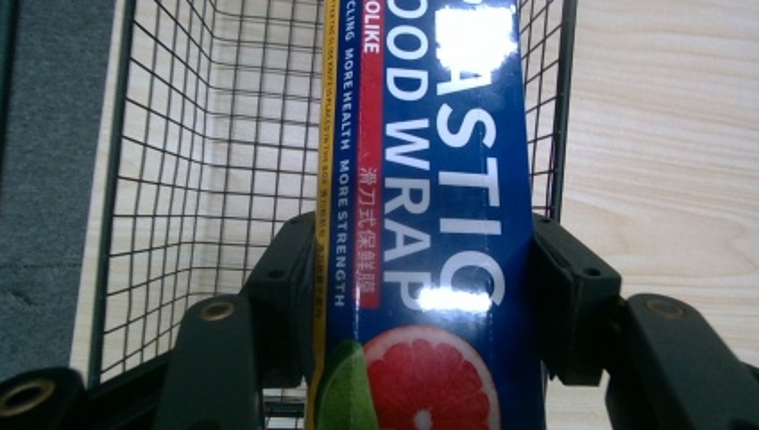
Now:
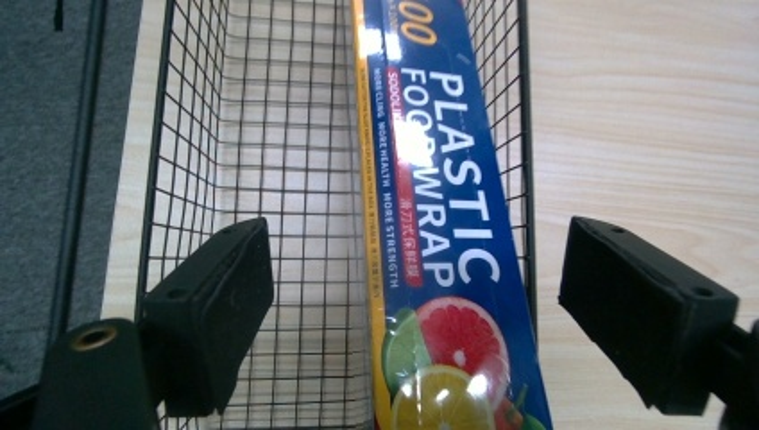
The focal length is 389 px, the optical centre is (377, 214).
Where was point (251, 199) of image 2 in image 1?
[245, 154]
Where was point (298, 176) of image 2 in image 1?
[297, 131]
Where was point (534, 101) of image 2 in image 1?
[572, 60]
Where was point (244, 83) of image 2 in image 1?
[241, 20]
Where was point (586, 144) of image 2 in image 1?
[627, 114]
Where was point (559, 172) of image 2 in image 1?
[592, 145]
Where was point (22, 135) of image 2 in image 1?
[31, 69]
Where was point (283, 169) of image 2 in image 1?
[282, 122]
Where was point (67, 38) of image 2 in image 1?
out of view
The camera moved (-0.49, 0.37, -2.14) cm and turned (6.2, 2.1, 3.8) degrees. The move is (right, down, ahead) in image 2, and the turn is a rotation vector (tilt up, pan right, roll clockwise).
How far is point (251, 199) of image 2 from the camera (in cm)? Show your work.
Same point in image 1: (245, 154)
Lens distortion: small
Corrected for the turn = (245, 154) rotated by (-6.2, -2.1, -3.8) degrees = (228, 205)
Shift in x = 228 - 251 = -23 px
Pixels from centre = 228 - 377 = -149 px
Depth = (focal length · move right - pixels from centre · move ahead) / shift = (389 · (-0.49) - (-149) · (-2.14)) / (-23) = (-190.61 - 318.86) / (-23) = -509.47 / (-23) = 22.2 cm
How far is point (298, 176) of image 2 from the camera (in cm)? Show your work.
Same point in image 1: (297, 131)
Lens distortion: small
Corrected for the turn = (297, 131) rotated by (-6.2, -2.1, -3.8) degrees = (280, 180)
Shift in x = 280 - 298 = -18 px
Pixels from centre = 280 - 377 = -97 px
Depth = (focal length · move right - pixels from centre · move ahead) / shift = (389 · (-0.49) - (-97) · (-2.14)) / (-18) = (-190.61 - 207.58) / (-18) = -398.19 / (-18) = 22.1 cm
